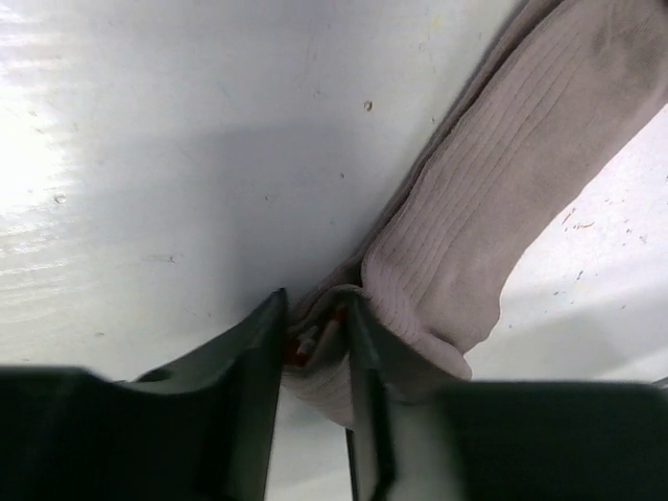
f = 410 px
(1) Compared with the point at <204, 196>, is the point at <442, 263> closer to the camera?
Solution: no
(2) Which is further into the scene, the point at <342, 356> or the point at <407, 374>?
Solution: point at <342, 356>
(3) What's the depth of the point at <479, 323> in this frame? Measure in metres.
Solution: 0.193
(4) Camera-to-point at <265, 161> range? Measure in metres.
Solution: 0.119
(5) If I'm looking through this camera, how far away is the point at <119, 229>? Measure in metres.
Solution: 0.114
